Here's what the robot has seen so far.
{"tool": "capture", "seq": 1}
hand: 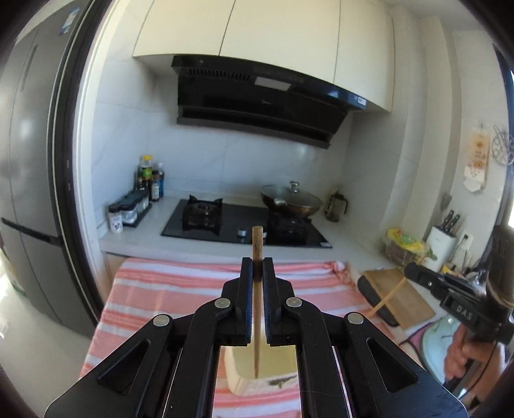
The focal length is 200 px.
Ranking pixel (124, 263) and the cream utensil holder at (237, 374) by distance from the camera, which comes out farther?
pixel (124, 263)
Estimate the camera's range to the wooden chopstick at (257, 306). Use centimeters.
12.3 cm
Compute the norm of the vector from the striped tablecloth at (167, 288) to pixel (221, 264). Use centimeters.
21.4 cm
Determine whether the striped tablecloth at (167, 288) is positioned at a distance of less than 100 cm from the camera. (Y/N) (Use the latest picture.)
Y
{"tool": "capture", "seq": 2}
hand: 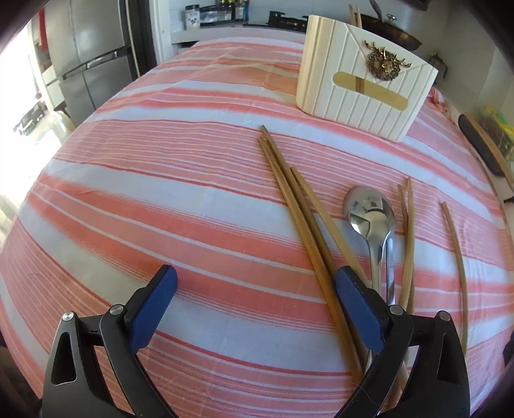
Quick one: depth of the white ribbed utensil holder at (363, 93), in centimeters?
16.9 cm
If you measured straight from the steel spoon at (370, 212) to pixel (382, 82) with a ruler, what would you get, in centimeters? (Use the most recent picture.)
15.2 cm
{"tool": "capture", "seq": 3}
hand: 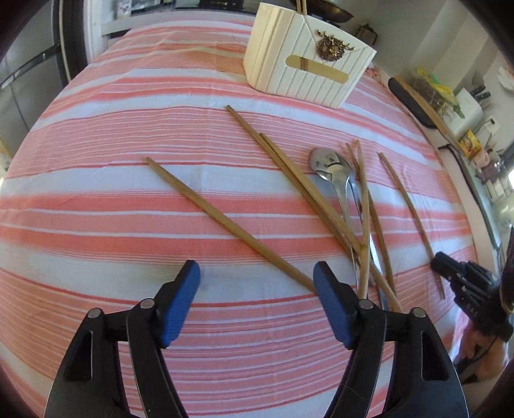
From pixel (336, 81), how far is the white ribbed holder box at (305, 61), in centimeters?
5.8 cm
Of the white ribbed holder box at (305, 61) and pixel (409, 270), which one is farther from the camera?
the white ribbed holder box at (305, 61)
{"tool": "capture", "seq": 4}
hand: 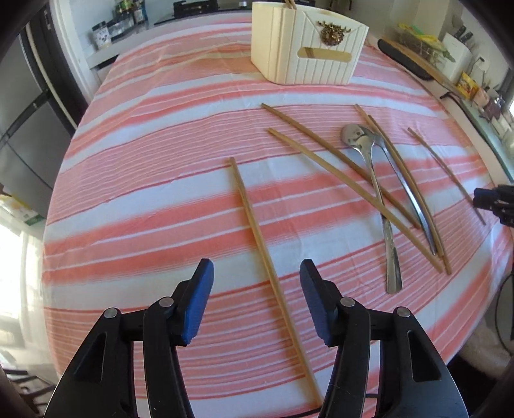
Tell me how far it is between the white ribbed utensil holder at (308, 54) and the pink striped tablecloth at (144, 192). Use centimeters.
27.5 cm
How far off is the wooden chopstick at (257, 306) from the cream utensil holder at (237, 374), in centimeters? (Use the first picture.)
24.6 cm
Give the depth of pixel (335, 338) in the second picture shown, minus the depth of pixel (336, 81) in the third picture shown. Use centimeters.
-12.4 cm
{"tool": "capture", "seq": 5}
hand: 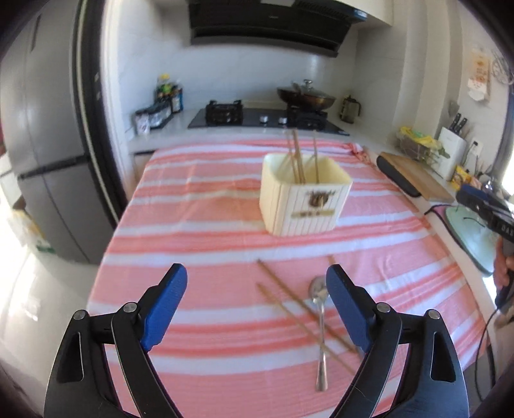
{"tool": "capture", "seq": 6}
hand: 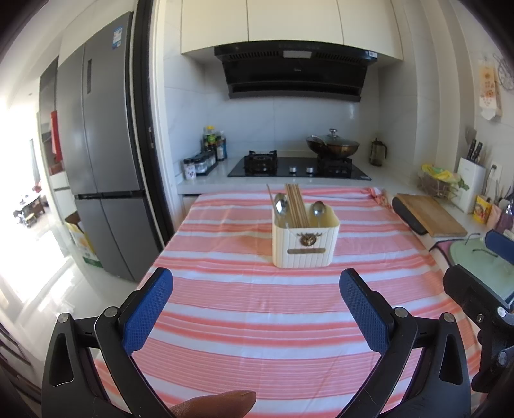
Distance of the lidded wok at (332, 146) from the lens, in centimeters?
94.1 cm
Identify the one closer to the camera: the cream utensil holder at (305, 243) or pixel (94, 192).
the cream utensil holder at (305, 243)
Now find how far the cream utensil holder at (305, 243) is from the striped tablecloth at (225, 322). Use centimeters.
25.5 cm
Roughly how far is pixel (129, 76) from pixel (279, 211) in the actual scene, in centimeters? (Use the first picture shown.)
94.1 cm
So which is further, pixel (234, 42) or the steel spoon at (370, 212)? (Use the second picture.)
pixel (234, 42)
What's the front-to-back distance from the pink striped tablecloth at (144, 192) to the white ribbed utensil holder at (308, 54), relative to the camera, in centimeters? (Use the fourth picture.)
3.8 cm
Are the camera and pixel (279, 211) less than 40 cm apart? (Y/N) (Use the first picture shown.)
N
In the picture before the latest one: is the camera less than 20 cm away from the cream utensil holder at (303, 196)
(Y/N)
N
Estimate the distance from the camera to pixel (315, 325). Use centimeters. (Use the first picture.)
6.2 cm
